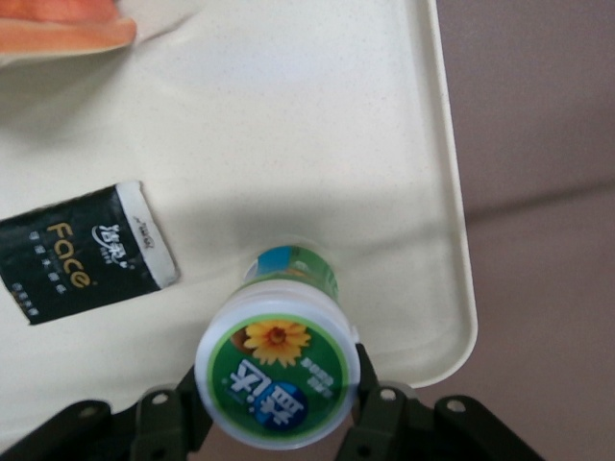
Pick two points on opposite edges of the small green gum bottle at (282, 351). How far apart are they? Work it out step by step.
Real size ≈ 5.3 cm
Edge pixels: (222, 307), (353, 403)
Size in the image = √((353 - 222)² + (403 - 307)²) = 162 px
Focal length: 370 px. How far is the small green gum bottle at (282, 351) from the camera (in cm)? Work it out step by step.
Distance = focal length · real size / size in the image = 370 · 5.3 / 162 = 12.1 cm
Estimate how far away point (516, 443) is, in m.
0.085
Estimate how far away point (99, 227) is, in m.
0.166
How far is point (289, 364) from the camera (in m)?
0.118
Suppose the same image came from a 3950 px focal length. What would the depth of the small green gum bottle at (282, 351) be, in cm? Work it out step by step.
Distance = focal length · real size / size in the image = 3950 · 5.3 / 162 = 129.2 cm
